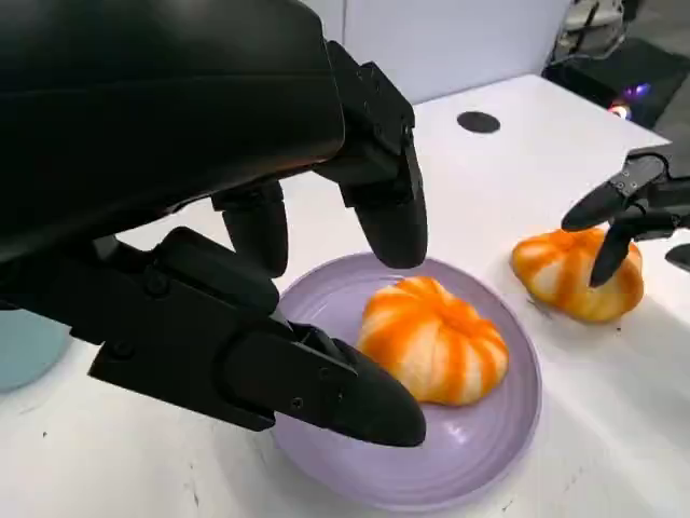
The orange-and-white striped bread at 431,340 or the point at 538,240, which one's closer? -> orange-and-white striped bread at 431,340
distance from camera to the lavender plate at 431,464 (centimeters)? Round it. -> 27
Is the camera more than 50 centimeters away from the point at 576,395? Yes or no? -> no
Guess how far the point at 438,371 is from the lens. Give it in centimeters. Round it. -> 28
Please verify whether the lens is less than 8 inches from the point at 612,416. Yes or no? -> no
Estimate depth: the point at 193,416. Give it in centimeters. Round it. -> 30
